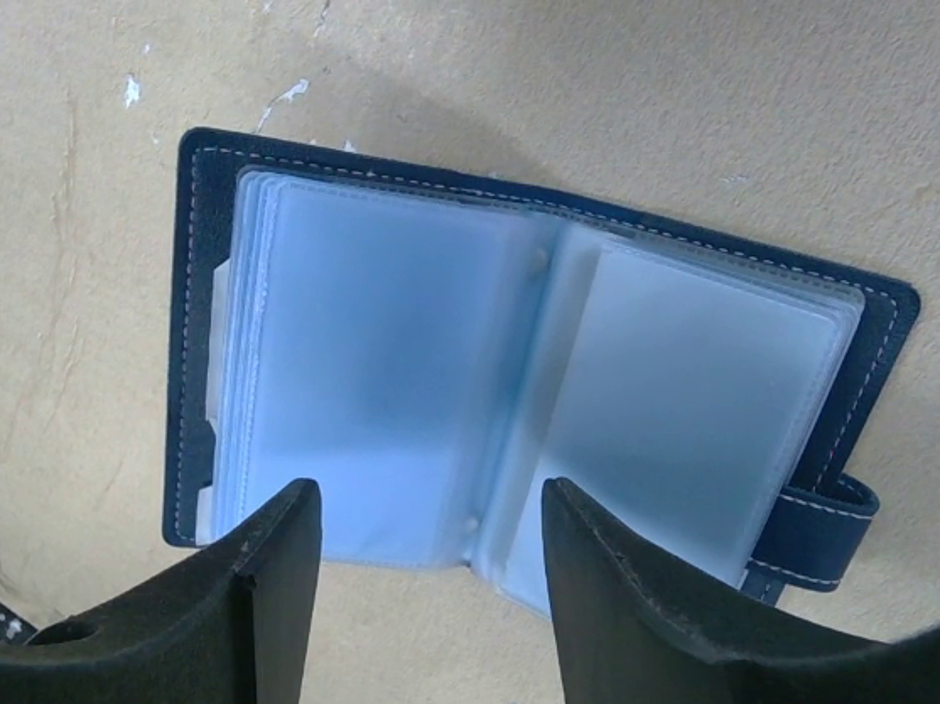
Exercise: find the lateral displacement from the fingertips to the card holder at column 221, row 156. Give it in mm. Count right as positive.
-41

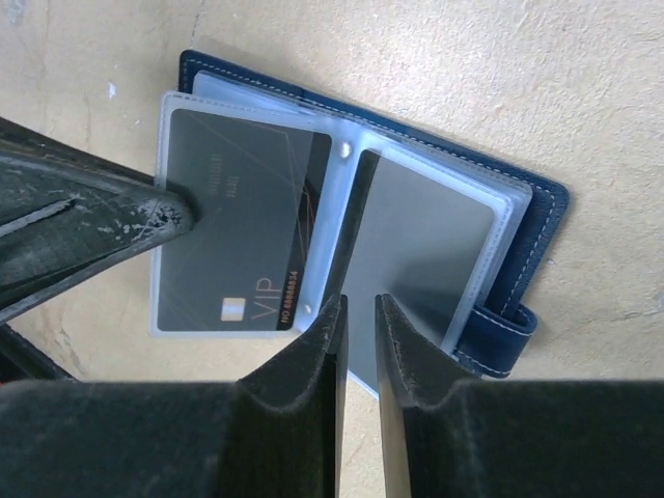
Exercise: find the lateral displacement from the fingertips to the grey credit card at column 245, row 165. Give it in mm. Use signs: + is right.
-40

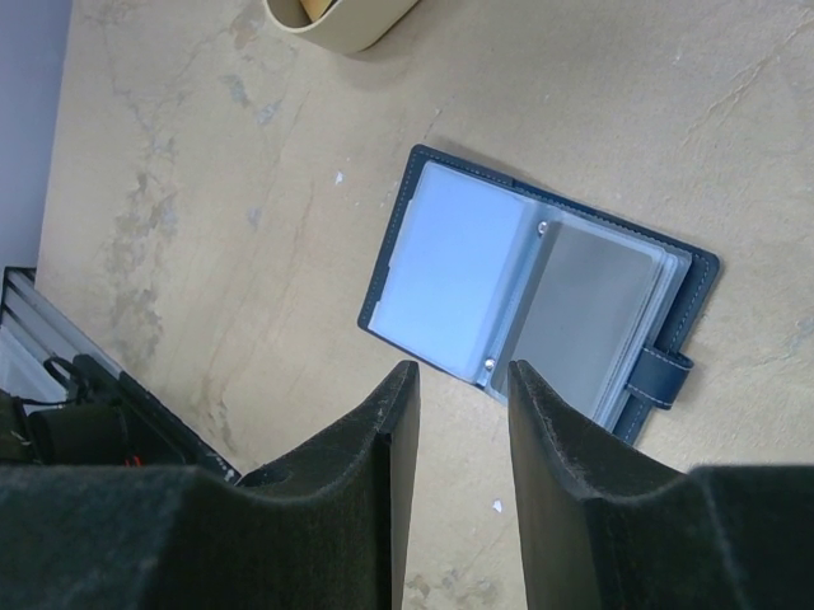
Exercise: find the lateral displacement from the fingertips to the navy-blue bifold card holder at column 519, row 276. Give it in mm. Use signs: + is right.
25

